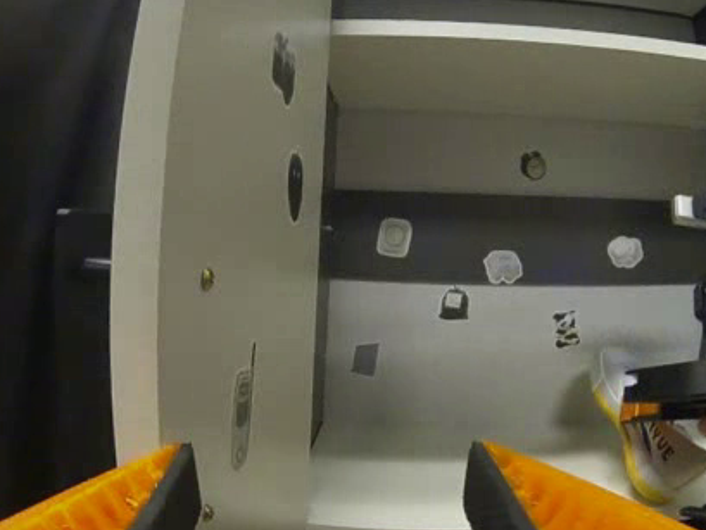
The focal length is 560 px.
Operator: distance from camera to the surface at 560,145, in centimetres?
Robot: The depth is 67.7 centimetres.
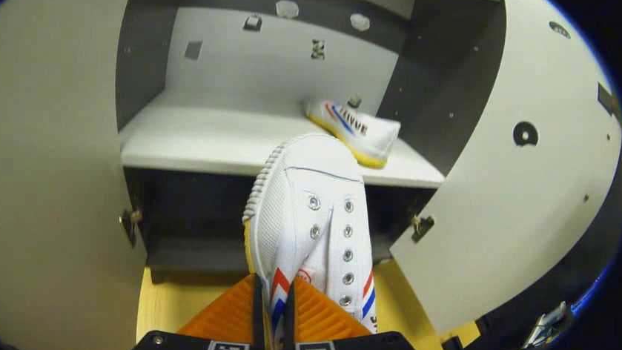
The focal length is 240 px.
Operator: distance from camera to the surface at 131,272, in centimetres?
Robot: The depth is 21.0 centimetres.
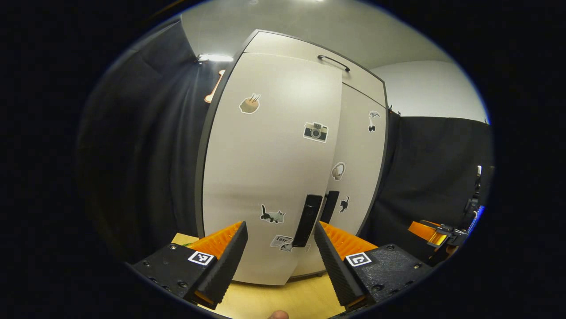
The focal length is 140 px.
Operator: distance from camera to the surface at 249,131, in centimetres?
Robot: The depth is 27.3 centimetres.
